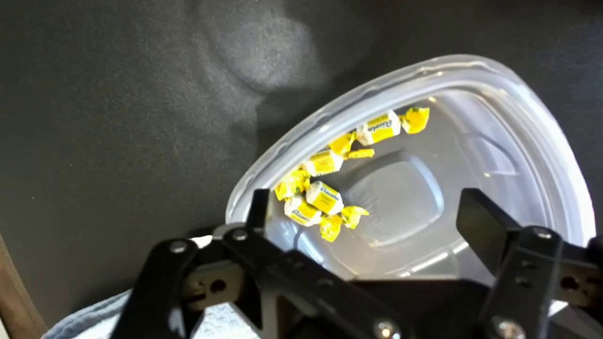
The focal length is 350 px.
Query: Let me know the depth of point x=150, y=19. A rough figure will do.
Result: about 0.19 meters
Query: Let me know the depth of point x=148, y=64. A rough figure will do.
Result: about 0.20 meters
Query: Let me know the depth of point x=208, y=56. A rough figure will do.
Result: about 0.20 meters
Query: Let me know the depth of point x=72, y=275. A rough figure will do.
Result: about 0.27 meters
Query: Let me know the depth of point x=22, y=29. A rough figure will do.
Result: about 0.20 meters
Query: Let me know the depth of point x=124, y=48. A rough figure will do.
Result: about 0.20 meters
